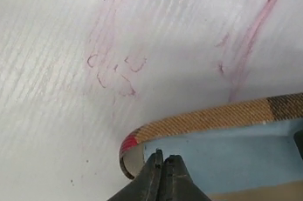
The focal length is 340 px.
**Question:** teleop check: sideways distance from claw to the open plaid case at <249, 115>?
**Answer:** 0.034 meters to the right

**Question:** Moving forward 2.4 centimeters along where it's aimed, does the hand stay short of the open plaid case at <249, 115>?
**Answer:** No

